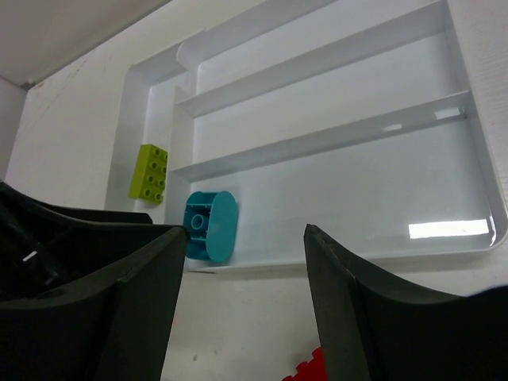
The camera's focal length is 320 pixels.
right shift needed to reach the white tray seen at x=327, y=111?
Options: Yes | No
Yes
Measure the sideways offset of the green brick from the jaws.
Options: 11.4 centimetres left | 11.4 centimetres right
11.4 centimetres left
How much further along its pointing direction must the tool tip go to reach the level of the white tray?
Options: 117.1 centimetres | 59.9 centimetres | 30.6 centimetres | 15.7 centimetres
15.7 centimetres
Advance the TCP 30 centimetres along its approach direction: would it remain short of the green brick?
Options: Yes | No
No
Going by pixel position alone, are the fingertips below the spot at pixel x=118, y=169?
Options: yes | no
yes
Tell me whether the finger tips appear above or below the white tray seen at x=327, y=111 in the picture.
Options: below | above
below
